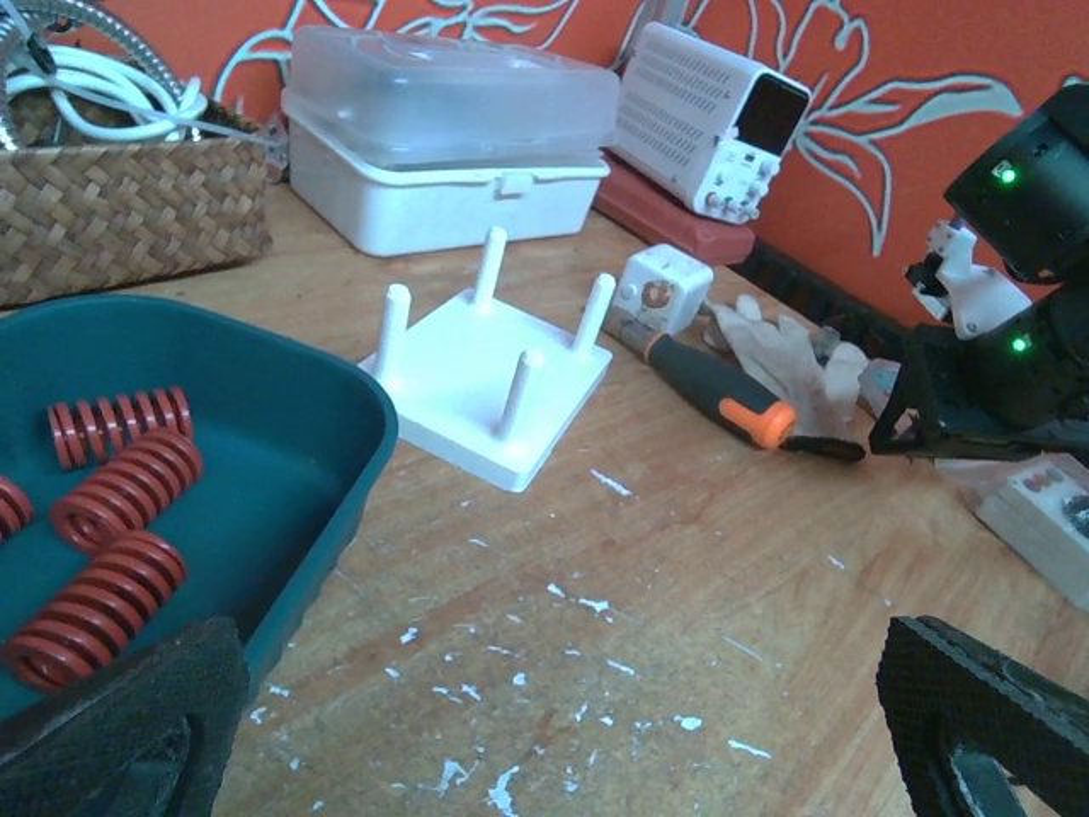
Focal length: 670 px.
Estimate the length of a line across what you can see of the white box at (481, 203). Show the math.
Actual size: about 27.1 cm
Edges: (291, 178), (586, 218)
Apparent size = sqrt((586 - 291)^2 + (218 - 178)^2) = 298 px
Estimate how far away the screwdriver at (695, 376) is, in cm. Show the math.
Actual size: about 3.8 cm
Edges: (684, 395), (712, 352)
Apparent size = sqrt((712 - 684)^2 + (395 - 352)^2) = 51 px
Distance from the camera = focal length * actual size / apparent size = 670 * 3.8 / 51 = 49.9 cm
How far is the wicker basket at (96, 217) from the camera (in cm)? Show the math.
Actual size: about 7.8 cm
Edges: (117, 146), (142, 281)
Apparent size = sqrt((142 - 117)^2 + (281 - 146)^2) = 137 px
Distance from the camera = focal length * actual size / apparent size = 670 * 7.8 / 137 = 38.1 cm
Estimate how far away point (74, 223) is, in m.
0.351
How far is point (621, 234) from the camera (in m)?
0.709
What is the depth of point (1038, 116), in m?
0.285
